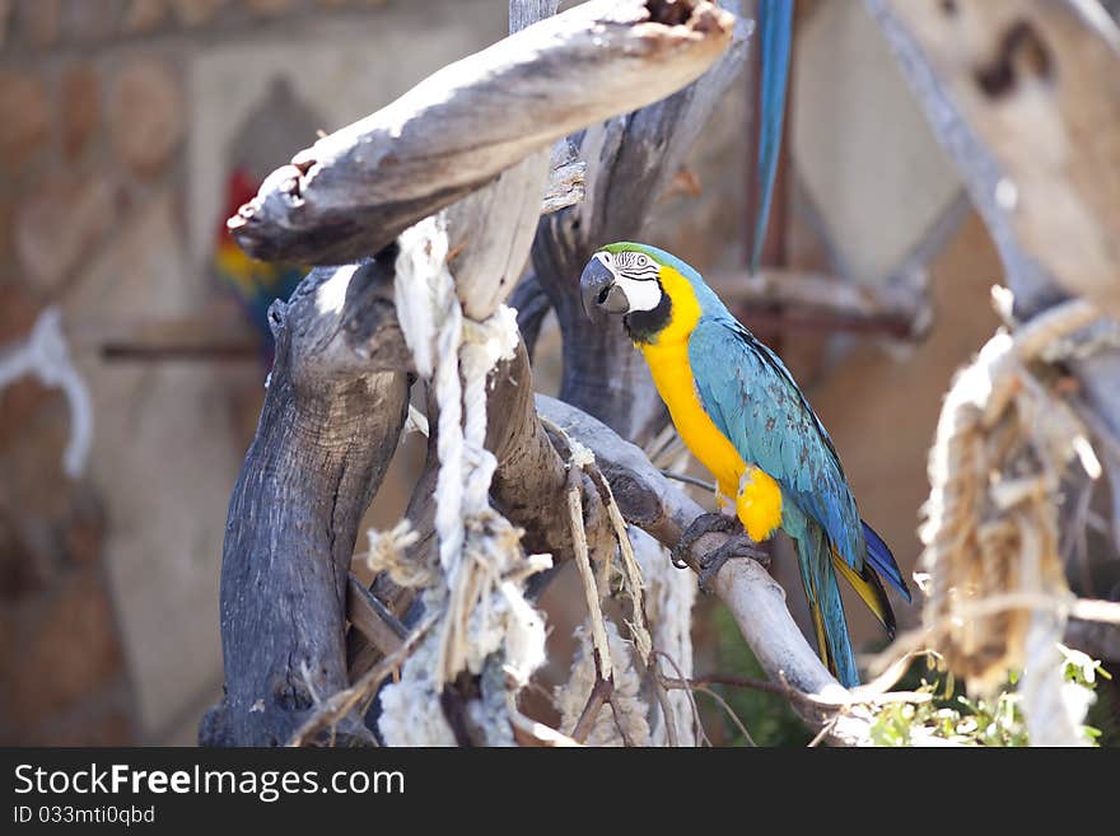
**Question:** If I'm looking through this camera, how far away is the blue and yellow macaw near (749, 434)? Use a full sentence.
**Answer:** The distance between the lens and the blue and yellow macaw near (749, 434) is 7.3 feet.

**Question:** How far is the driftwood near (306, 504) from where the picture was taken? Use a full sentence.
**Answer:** The driftwood near (306, 504) is at a depth of 6.0 feet.

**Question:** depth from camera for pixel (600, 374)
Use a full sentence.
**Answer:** Pixel (600, 374) lies at roughly 7.7 feet from the camera.

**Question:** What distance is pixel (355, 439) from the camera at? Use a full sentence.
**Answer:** Measured from the camera, pixel (355, 439) is 6.0 feet away.

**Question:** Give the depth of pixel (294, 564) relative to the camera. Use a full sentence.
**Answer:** Pixel (294, 564) has a depth from the camera of 5.9 feet.

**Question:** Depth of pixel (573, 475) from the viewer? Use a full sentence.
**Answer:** Pixel (573, 475) appears at a camera distance of 6.2 feet.

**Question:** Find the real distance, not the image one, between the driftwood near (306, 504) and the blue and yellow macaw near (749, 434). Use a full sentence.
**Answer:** The Euclidean distance from the driftwood near (306, 504) to the blue and yellow macaw near (749, 434) measures 2.0 feet.

